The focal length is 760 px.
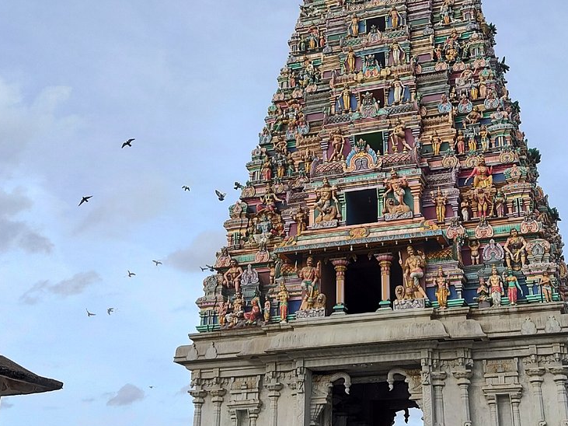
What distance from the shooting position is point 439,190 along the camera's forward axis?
2471 centimetres

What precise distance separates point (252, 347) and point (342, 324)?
3002 mm

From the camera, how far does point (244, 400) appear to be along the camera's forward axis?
76.9 ft

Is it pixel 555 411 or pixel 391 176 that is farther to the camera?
pixel 391 176

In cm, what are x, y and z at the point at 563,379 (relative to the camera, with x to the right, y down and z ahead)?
(764, 456, 2027)

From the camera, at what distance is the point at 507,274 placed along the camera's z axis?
22.3 meters

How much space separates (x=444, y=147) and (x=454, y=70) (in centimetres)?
334

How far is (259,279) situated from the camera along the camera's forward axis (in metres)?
25.5

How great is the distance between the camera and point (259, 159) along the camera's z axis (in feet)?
92.1

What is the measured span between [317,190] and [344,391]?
6.67 metres

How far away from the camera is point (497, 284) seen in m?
22.2

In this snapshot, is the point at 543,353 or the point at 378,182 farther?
the point at 378,182

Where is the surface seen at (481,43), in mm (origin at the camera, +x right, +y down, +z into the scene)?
(7275, -6276, 27420)

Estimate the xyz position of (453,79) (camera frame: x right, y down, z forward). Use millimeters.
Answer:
(6134, -4838, 27056)

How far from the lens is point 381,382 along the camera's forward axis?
24354 millimetres

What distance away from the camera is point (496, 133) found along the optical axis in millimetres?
25125

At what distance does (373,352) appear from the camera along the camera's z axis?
21.9 m

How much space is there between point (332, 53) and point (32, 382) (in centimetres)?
2056

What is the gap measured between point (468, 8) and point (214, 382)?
660 inches

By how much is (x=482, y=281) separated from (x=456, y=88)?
765 centimetres

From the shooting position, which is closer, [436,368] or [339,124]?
[436,368]
